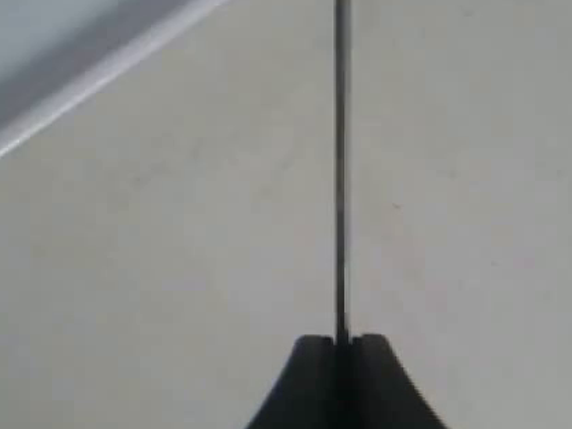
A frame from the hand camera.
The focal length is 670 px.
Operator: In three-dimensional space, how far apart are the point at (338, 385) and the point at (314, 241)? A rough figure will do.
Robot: I'd say 6 inches.
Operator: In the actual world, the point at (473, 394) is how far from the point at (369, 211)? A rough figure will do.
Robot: Roughly 3 inches.
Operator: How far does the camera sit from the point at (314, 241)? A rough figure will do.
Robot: I'd estimate 10 inches.
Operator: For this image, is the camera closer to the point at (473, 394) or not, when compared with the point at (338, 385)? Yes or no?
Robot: no
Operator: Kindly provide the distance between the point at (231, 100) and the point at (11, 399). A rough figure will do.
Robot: Looks like 5 inches.
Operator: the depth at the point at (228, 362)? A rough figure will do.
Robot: 9 inches or so.
